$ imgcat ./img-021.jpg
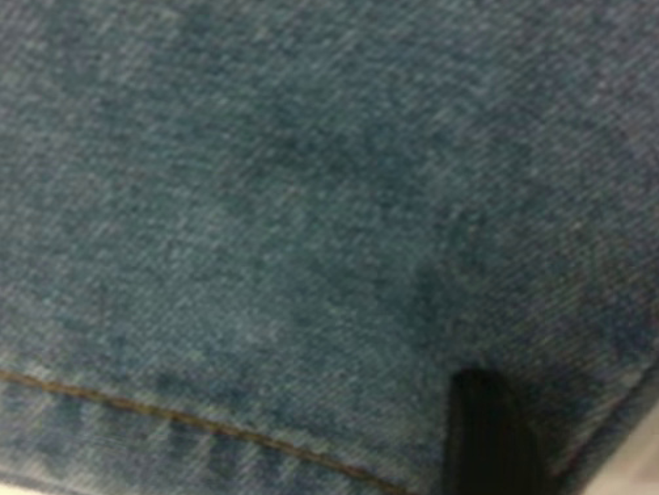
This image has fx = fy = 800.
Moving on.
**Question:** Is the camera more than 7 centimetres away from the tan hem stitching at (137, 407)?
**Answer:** Yes.

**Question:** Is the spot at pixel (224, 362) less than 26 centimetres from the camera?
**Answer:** Yes.

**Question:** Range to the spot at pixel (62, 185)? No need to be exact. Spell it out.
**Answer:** Eleven centimetres.

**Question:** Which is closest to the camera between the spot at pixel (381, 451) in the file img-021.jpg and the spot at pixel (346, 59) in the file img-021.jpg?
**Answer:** The spot at pixel (346, 59) in the file img-021.jpg.

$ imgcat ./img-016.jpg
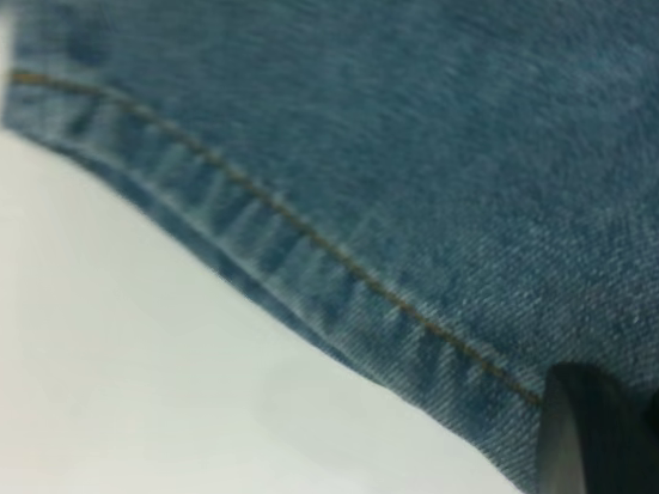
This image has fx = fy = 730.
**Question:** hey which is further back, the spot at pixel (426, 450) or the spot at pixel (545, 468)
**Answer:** The spot at pixel (426, 450).

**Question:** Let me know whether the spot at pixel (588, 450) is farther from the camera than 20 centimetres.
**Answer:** No.

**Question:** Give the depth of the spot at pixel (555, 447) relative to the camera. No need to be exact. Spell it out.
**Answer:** Eleven centimetres.

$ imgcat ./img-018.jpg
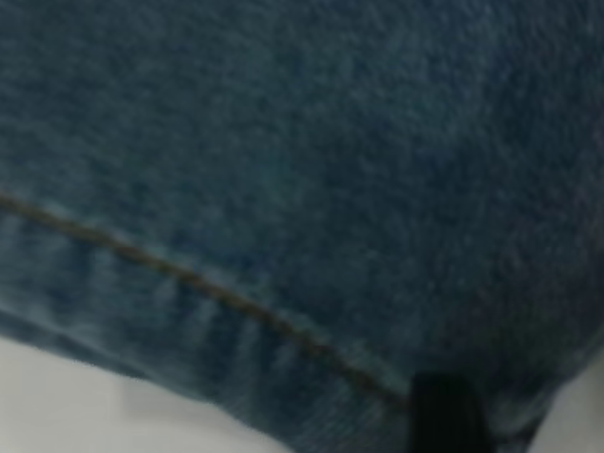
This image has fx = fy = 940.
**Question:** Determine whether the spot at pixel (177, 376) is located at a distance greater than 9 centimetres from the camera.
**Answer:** Yes.

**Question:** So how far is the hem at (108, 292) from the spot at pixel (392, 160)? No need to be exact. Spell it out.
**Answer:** Five centimetres.

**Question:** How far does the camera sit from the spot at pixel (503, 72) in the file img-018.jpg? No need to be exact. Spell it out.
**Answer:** Thirteen centimetres.

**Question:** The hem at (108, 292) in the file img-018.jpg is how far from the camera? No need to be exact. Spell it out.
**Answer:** Fourteen centimetres.

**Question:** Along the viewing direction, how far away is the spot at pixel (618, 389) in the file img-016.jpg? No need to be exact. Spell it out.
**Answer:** Eleven centimetres.

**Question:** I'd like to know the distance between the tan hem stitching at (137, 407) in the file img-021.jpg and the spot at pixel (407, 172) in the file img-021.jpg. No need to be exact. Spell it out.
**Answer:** Five centimetres.

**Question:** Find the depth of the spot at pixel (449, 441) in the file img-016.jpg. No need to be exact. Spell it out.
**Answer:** Twenty-two centimetres.

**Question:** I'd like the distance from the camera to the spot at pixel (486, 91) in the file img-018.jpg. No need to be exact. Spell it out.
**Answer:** Thirteen centimetres.

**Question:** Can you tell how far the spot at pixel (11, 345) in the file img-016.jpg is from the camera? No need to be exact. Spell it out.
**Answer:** Twenty-four centimetres.

